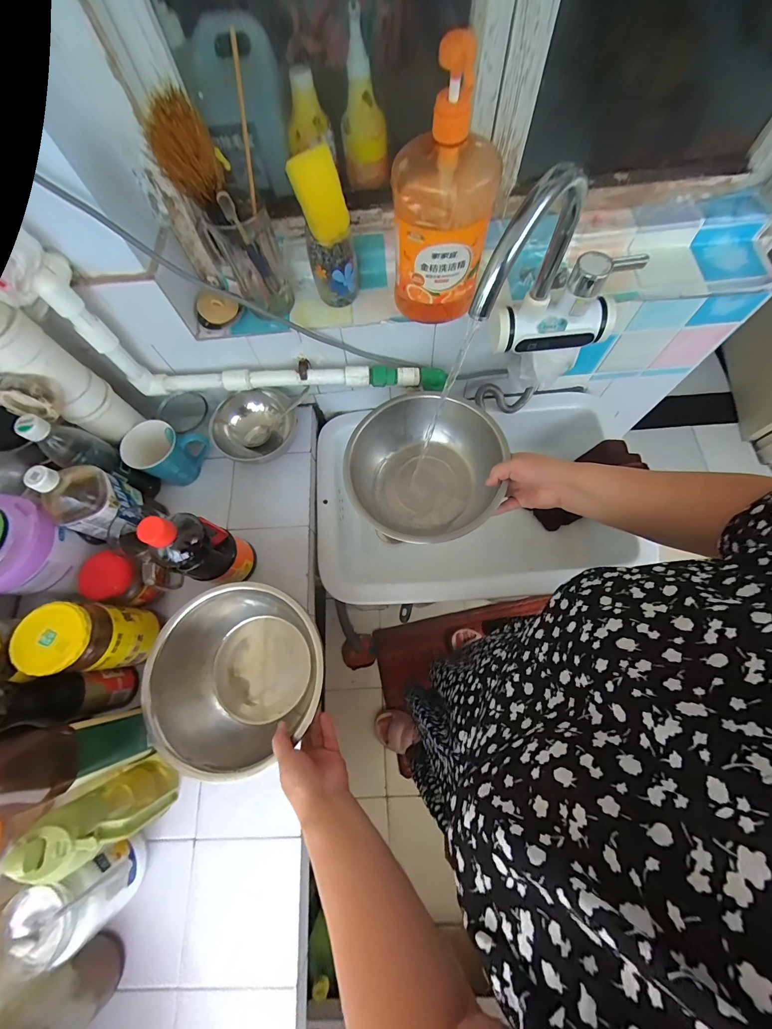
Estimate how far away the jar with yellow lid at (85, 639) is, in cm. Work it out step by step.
Edge pixels: (7, 644), (161, 628)
Real span ≈ 21.2 cm
Span in the image = √((161 − 7)² + (644 − 628)²) = 155 px
Focal length ≈ 360 px
Distance from the camera = focal length × real span ÷ span in the image = 360 × 21.2 ÷ 155 = 49.2 cm
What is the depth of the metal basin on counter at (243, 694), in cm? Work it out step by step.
Edge pixels: (232, 583), (232, 781)
Real span ≈ 29.0 cm
Span in the image = 781 − 583 = 198 px
Distance from the camera = focal length × real span ÷ span in the image = 360 × 29.0 ÷ 198 = 52.7 cm
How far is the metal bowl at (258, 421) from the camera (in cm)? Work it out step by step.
Edge pixels: (209, 425), (295, 425)
Real span ≈ 16.3 cm
Span in the image = 295 − 209 = 86 px
Distance from the camera = focal length × real span ÷ span in the image = 360 × 16.3 ÷ 86 = 68.2 cm
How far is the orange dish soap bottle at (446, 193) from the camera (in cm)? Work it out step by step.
Edge pixels: (473, 34), (407, 318)
Real span ≈ 35.8 cm
Span in the image = √((473 − 407)² + (318 − 34)²) = 292 px
Distance from the camera = focal length × real span ÷ span in the image = 360 × 35.8 ÷ 292 = 44.1 cm
